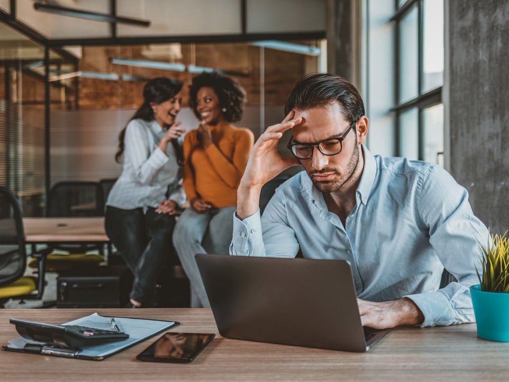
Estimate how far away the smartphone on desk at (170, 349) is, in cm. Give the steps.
Edge pixels: (136, 358), (215, 334)
True size ~ 17.4 cm
Size in the image = sqrt((215 - 136)**2 + (358 - 334)**2) = 83 px
Focal length ~ 560 px
Depth = focal length * true size / size in the image = 560 * 17.4 / 83 = 117.4 cm
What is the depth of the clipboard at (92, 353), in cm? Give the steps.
Edge pixels: (3, 348), (178, 323)
True size ~ 39.3 cm
Size in the image = sqrt((178 - 3)**2 + (348 - 323)**2) = 177 px
Depth = focal length * true size / size in the image = 560 * 39.3 / 177 = 124.3 cm
